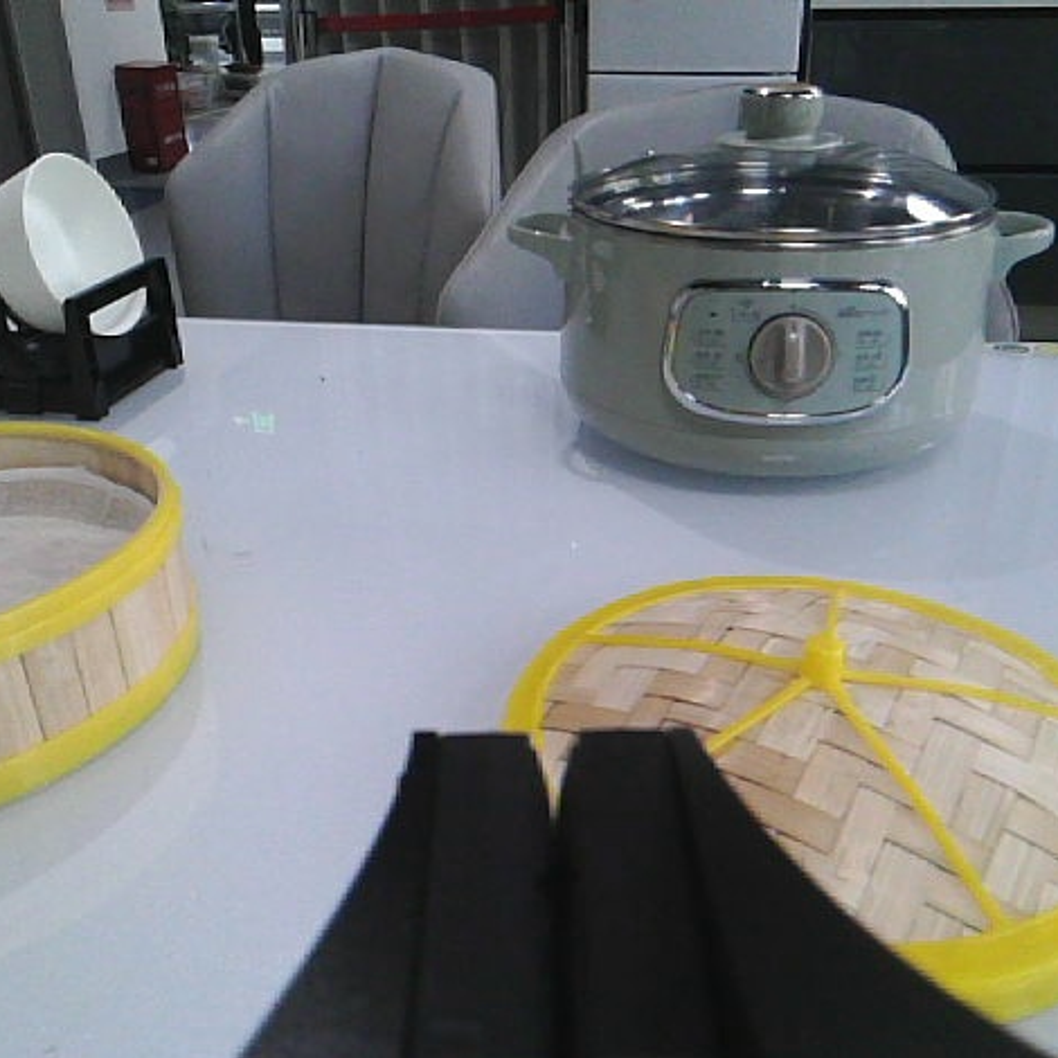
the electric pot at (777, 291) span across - 251 millimeters
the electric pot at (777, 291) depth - 541 millimeters
